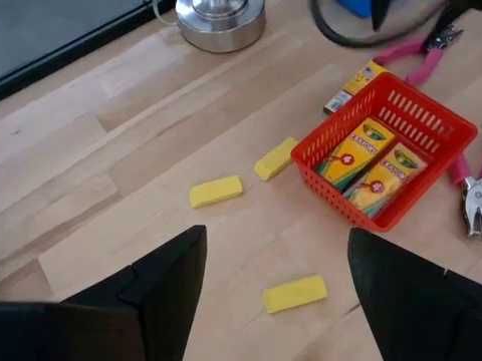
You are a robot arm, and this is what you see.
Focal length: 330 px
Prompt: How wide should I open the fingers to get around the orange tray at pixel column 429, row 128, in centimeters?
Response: The orange tray at pixel column 429, row 128: about 15.3cm.

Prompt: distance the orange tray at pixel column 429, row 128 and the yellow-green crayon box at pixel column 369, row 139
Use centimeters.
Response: roughly 6.2cm

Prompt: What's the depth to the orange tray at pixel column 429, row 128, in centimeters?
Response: Its depth is about 34.9cm.

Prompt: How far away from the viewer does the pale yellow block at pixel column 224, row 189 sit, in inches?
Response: Close to 14.0in.

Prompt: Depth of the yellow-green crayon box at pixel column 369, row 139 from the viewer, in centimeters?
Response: That's 36.5cm.

